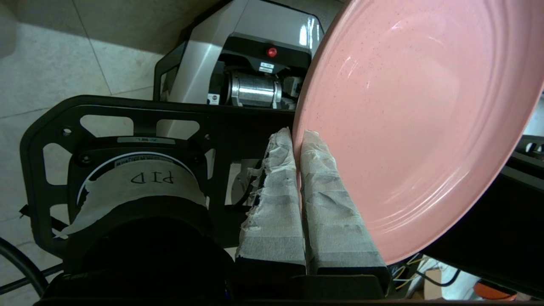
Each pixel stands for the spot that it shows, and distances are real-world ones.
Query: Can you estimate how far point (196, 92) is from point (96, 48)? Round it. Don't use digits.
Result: Thirty-six centimetres
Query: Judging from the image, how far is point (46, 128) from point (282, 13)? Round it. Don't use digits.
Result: Sixty-nine centimetres
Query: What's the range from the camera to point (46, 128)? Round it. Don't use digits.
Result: Nineteen centimetres
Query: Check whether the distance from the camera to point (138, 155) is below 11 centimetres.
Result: No
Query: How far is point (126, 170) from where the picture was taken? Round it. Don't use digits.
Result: Eighteen centimetres
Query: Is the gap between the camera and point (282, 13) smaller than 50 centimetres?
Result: No
